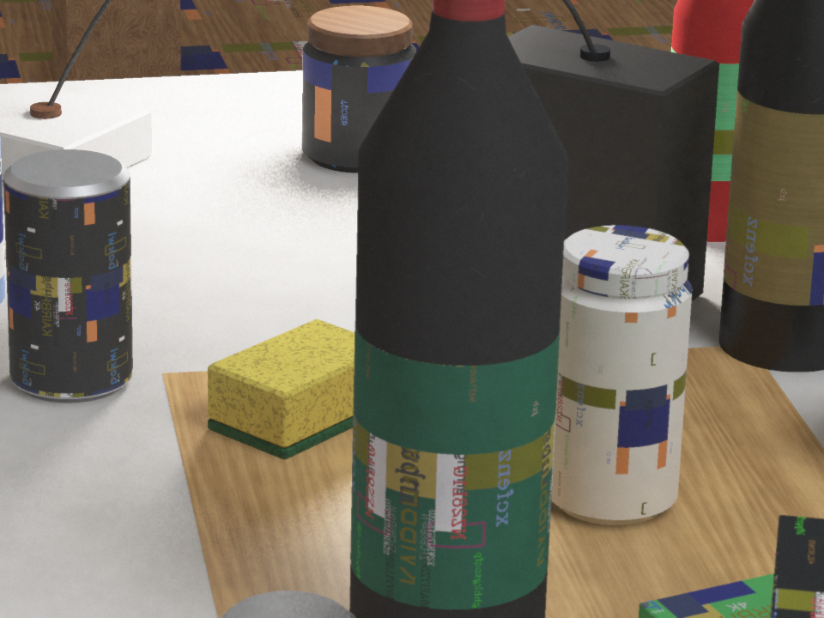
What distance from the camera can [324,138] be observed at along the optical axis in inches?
71.87

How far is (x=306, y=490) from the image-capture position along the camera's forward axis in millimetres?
1406

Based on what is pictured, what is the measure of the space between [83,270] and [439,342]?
0.350 m

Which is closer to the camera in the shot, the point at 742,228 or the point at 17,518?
the point at 17,518

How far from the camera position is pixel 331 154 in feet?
5.993

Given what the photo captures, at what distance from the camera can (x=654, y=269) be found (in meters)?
1.328

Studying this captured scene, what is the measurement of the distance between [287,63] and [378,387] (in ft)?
11.908

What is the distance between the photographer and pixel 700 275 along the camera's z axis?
5.398ft

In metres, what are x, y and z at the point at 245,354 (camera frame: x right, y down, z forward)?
(-0.086, 0.023, 1.467)

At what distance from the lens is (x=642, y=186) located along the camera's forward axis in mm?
1568

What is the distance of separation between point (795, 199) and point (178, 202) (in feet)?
1.438

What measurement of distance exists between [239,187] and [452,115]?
67.2 cm

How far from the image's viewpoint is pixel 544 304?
117.9cm

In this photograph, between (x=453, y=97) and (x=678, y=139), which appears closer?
(x=453, y=97)

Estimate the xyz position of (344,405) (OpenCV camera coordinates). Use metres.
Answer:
(-0.035, 0.050, 1.463)

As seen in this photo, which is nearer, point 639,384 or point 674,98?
point 639,384

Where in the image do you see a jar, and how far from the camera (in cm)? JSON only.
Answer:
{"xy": [621, 374], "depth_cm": 134.2}

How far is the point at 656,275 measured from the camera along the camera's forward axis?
1.328m
